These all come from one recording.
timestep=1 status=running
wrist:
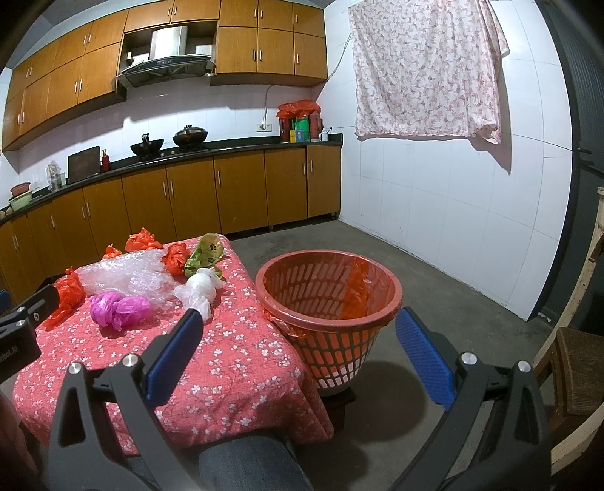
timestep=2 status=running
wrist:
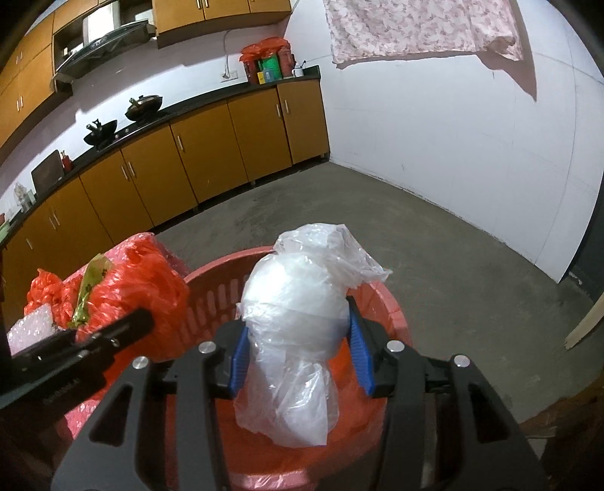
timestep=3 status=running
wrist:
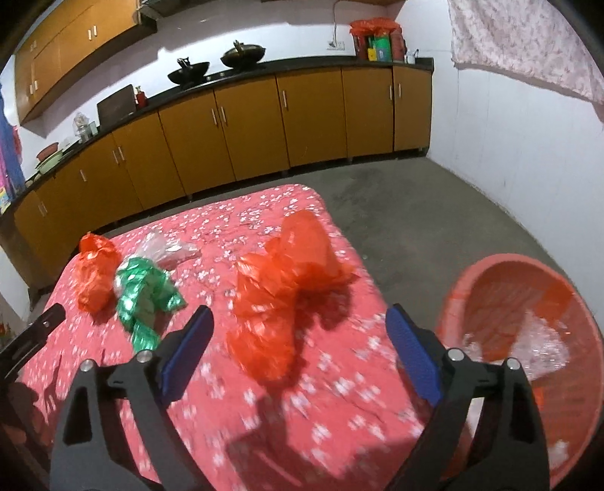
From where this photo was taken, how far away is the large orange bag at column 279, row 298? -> 0.15 metres
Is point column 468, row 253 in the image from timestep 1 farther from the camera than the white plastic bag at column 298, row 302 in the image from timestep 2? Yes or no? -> Yes
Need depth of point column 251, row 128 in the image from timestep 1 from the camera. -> 2.09 metres
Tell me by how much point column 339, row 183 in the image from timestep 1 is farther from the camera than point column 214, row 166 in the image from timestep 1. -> 0.52 metres
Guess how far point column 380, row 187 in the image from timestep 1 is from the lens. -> 1.68 metres
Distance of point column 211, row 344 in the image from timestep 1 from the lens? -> 0.28 metres
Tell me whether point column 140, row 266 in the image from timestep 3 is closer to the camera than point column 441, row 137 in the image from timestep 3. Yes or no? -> Yes
